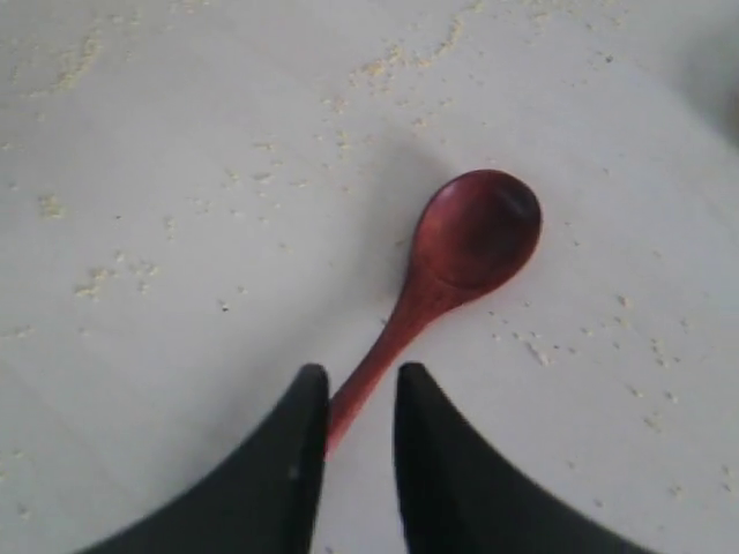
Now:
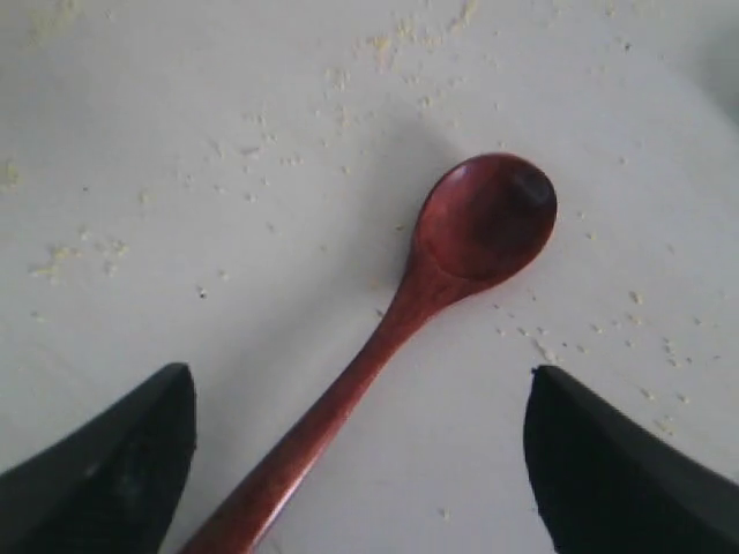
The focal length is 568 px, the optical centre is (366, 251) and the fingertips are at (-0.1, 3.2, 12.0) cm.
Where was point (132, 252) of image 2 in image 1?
[161, 272]
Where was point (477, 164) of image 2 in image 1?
[467, 182]
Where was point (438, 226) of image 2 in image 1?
[433, 240]
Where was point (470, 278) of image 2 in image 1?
[464, 288]
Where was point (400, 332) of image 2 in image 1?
[401, 339]
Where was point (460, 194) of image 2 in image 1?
[452, 210]
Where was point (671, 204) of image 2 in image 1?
[656, 212]
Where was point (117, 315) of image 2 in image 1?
[151, 329]
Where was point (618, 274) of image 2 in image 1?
[606, 279]
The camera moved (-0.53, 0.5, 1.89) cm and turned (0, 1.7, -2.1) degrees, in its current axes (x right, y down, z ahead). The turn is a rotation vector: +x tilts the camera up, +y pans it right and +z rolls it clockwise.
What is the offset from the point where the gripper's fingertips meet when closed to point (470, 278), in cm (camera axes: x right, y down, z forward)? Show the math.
In image 1: (464, 288)
Lens distortion: small
Corrected for the turn = (464, 288) rotated by (0, -1.7, 2.1) degrees = (445, 291)
Shift in x = 445 - 470 = -25 px
Pixels from centre = 445 - 366 = 79 px
Depth = (focal length · move right - pixels from centre · move ahead) / shift = (568 · (-0.53) - 79 · 1.89) / (-25) = (-301.04 - 149.31) / (-25) = -450.35 / (-25) = 18.0 cm
Right of the camera = (x - centre x) · depth / focal length = (470 - 366) · 18.0 / 568 = 3.3 cm
Down from the camera = (y - centre y) · depth / focal length = (278 - 251) · 18.0 / 568 = 0.9 cm
Offset = (right, down, depth) - fingertips = (3.3, 0.9, 18.0) - (-0.1, 3.2, 12.0) = (3.4, -2.3, 6.0) cm
Would closing now pinch that exact spot? no
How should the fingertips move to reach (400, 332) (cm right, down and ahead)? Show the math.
In image 1: (401, 339)
Lens distortion: small
Corrected for the turn = (401, 339) rotated by (0, -1.7, 2.1) degrees = (381, 340)
Shift in x = 381 - 400 = -19 px
Pixels from centre = 381 - 366 = 15 px
Depth = (focal length · move right - pixels from centre · move ahead) / shift = (568 · (-0.53) - 15 · 1.89) / (-19) = (-301.04 - 28.35) / (-19) = -329.39 / (-19) = 17.3 cm
Right of the camera = (x - centre x) · depth / focal length = (400 - 366) · 17.3 / 568 = 1.0 cm
Down from the camera = (y - centre y) · depth / focal length = (332 - 251) · 17.3 / 568 = 2.5 cm
Offset = (right, down, depth) - fingertips = (1.0, 2.5, 17.3) - (-0.1, 3.2, 12.0) = (1.1, -0.7, 5.3) cm
Would closing now pinch that exact spot? no
